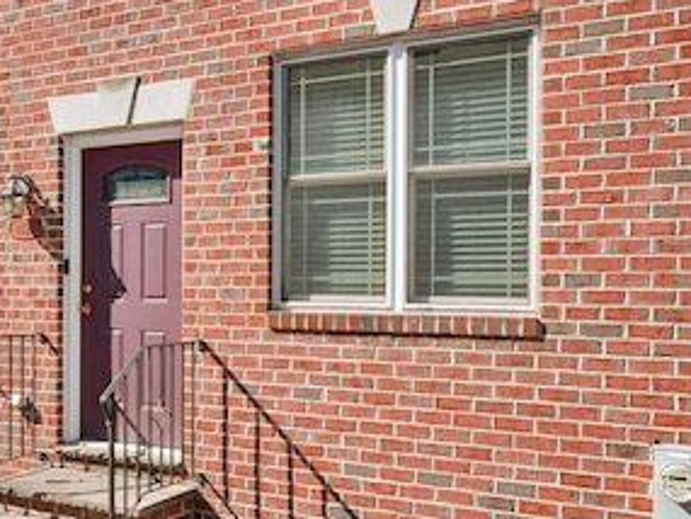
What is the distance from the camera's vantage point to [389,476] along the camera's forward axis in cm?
504

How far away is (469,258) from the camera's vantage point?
16.7 ft

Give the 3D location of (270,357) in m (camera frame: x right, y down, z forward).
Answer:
(-0.45, 0.59, 5.37)

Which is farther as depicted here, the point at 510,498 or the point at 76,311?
the point at 76,311

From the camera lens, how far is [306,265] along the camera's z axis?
548 cm

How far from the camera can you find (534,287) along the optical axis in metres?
4.89

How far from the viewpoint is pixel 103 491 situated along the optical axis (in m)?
5.42

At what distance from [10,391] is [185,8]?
2.95m

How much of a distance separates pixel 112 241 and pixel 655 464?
140 inches

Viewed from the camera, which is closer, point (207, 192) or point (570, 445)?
point (570, 445)

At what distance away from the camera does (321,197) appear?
5.44 meters

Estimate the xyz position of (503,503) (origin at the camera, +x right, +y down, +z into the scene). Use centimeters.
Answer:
(78, 125, 481)

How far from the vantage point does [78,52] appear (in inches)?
235

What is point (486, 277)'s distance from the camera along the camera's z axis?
5052 millimetres

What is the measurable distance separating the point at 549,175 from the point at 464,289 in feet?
2.45

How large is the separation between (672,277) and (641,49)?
1096mm

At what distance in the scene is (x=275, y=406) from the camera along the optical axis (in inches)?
210

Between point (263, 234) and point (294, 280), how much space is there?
345mm

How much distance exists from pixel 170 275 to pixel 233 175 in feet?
2.85

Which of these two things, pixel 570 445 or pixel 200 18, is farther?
pixel 200 18

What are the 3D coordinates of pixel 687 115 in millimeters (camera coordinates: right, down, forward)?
(1552, -668, 4585)
